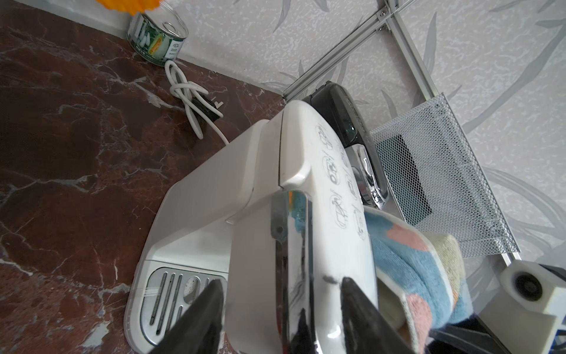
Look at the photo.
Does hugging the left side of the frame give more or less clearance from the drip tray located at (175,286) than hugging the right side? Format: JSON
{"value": "less"}
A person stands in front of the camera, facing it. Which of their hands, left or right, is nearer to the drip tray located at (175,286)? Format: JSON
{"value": "right"}
